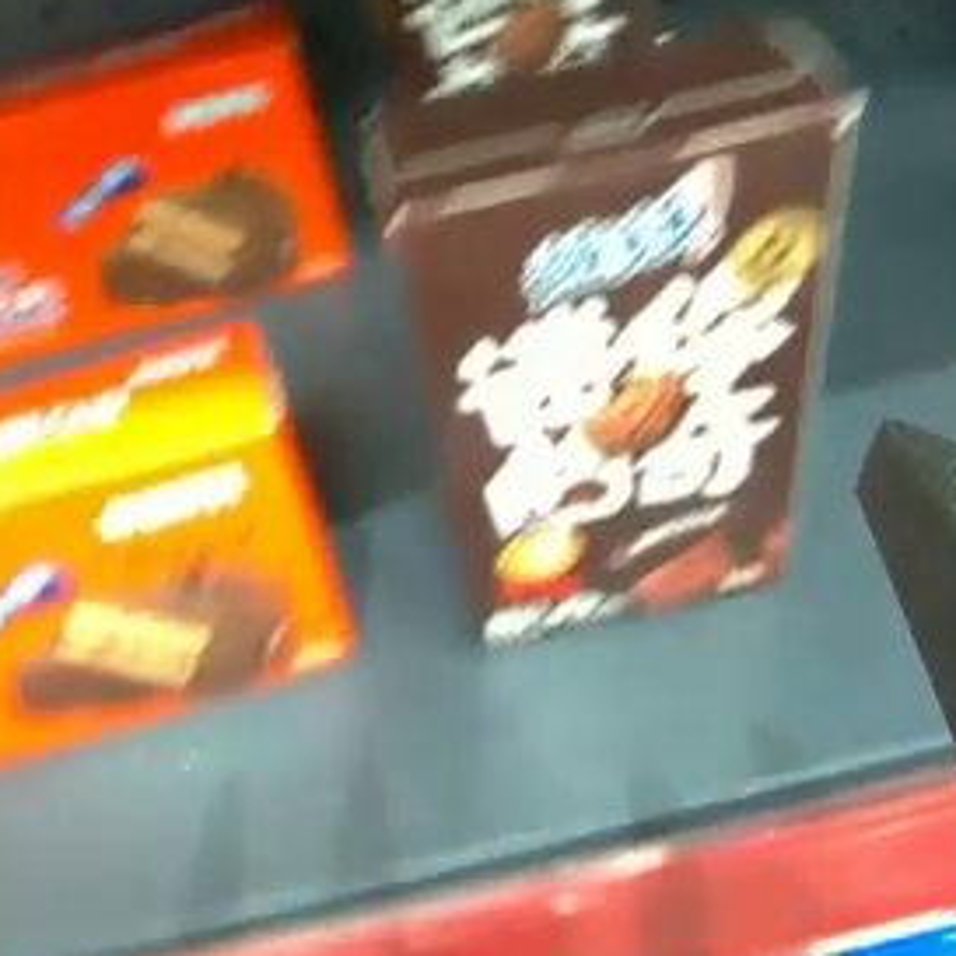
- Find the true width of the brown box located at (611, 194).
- around 0.09 m
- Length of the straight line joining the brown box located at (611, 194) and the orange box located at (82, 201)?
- around 0.25 m
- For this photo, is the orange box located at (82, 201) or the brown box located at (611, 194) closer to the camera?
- the brown box
